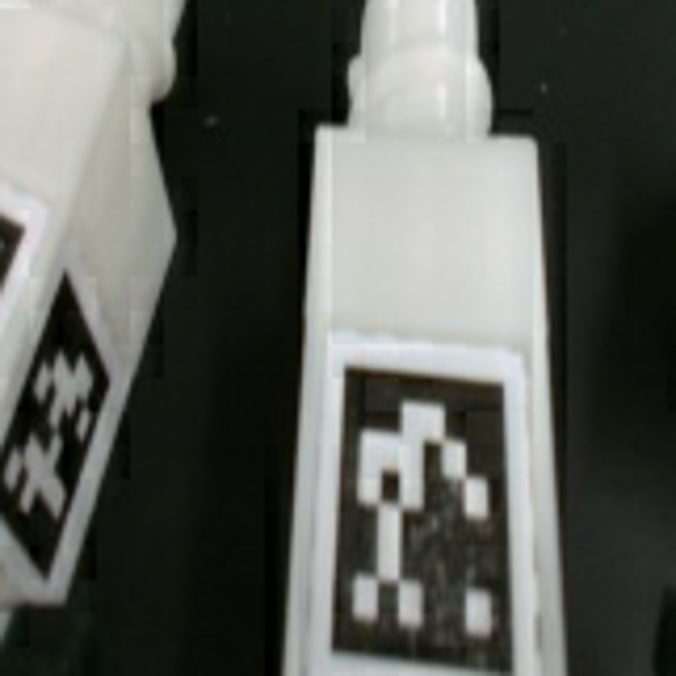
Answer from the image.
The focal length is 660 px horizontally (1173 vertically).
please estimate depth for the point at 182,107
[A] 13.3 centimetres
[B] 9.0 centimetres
A
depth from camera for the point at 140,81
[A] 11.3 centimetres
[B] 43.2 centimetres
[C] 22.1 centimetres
A
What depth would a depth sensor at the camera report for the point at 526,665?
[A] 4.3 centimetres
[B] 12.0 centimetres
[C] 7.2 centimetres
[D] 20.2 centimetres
C
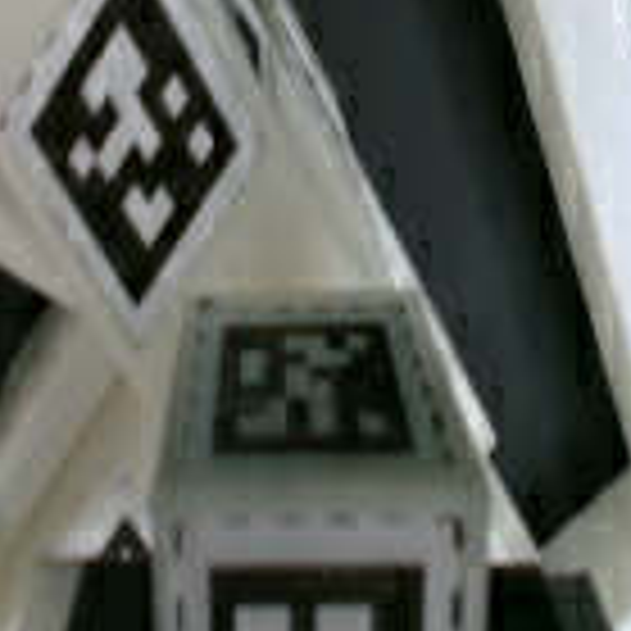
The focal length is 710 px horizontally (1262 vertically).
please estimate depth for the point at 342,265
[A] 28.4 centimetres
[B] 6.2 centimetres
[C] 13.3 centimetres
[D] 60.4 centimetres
C
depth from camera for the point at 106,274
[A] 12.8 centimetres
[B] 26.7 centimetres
A
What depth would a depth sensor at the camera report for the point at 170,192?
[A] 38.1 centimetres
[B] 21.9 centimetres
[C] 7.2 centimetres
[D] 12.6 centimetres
D
